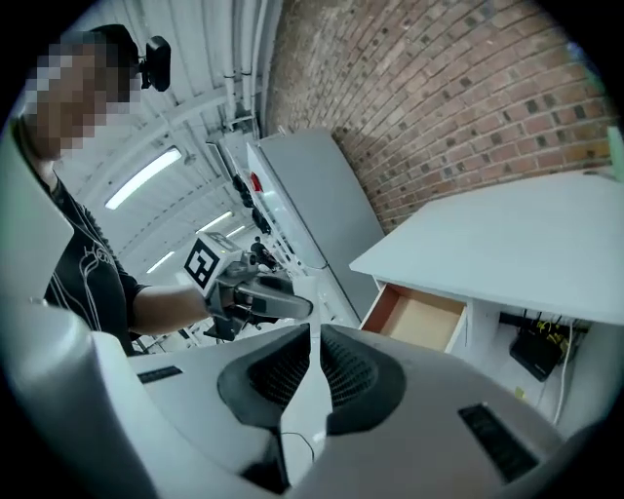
How far away from the viewer does the surface at (300, 288) sit? Answer: 8.1 inches or so.
Let me know the depth of the surface at (288, 130). Answer: About 53.4 inches from the camera.
Give me the depth of the surface at (413, 169). Answer: About 25.7 inches.
depth from camera for the surface at (193, 165) Answer: Around 72.5 inches.
